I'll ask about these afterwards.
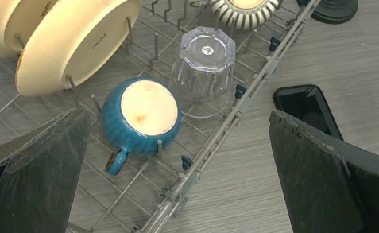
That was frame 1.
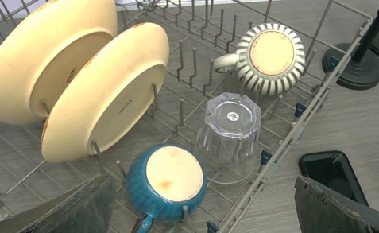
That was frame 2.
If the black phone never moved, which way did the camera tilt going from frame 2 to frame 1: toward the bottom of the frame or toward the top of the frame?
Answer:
toward the bottom of the frame
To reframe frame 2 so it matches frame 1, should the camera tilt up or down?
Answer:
down
